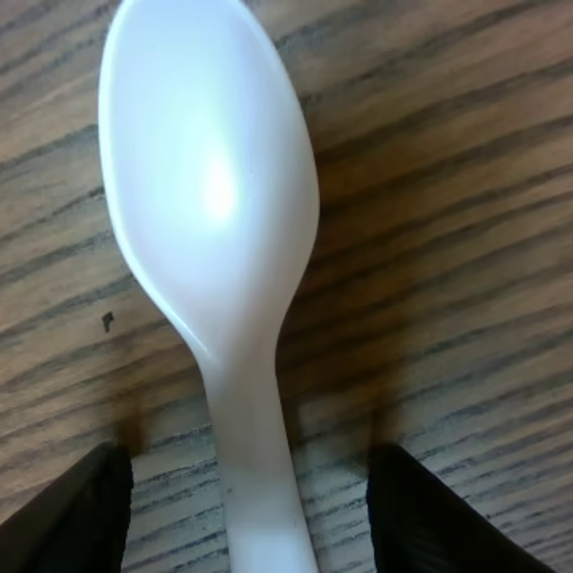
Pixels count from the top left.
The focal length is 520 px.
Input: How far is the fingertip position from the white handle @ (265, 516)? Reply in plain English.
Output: The distance separating the white handle from the fingertips is 0.9 centimetres.
